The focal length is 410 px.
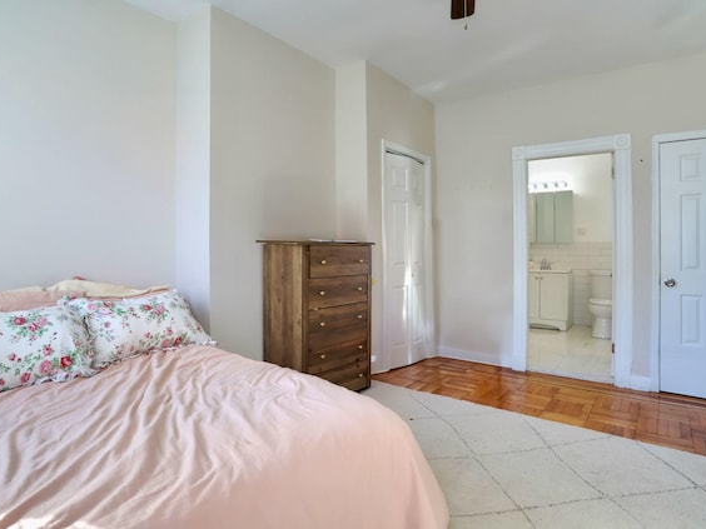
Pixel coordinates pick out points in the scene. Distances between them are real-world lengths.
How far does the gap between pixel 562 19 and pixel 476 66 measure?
0.81 meters

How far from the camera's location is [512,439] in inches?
93.5

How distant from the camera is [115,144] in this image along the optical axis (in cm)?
254

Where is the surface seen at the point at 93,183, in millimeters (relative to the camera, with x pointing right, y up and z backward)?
(-1535, 482, -2443)

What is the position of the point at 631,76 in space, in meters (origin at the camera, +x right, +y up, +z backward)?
(2.32, 1.56, -3.33)

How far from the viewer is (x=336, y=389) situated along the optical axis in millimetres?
1475

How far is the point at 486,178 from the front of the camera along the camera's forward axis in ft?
13.3

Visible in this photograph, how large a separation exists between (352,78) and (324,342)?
225cm

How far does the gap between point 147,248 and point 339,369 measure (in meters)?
1.53

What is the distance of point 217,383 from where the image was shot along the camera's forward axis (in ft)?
5.26

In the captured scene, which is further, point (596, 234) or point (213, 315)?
point (596, 234)

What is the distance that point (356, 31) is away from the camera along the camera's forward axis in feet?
9.63

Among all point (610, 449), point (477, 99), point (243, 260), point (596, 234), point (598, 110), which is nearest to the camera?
point (610, 449)

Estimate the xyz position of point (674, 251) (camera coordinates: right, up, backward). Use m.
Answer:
(2.53, 0.10, -3.15)

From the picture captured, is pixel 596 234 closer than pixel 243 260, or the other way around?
pixel 243 260

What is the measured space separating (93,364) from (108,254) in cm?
90

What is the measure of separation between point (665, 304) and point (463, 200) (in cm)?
194

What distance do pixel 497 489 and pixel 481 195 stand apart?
113 inches

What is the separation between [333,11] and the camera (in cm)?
269

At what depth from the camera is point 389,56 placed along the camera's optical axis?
3322 mm

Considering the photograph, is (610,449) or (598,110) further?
(598,110)

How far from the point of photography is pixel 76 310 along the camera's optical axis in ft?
6.47

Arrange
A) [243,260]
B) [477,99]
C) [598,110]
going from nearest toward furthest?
[243,260] → [598,110] → [477,99]
